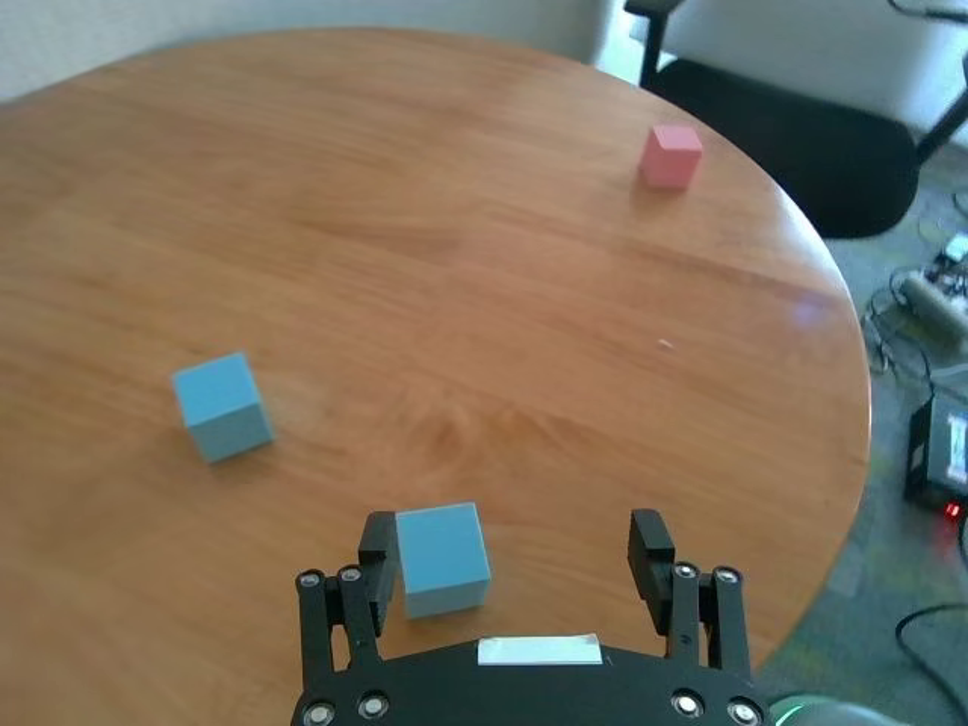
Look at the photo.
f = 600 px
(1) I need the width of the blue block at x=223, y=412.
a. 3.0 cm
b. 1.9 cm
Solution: a
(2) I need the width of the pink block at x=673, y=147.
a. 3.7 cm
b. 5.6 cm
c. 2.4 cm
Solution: a
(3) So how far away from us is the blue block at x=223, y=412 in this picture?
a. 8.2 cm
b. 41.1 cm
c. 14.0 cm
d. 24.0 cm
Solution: d
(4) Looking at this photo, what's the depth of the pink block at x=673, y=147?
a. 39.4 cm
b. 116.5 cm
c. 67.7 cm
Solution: a
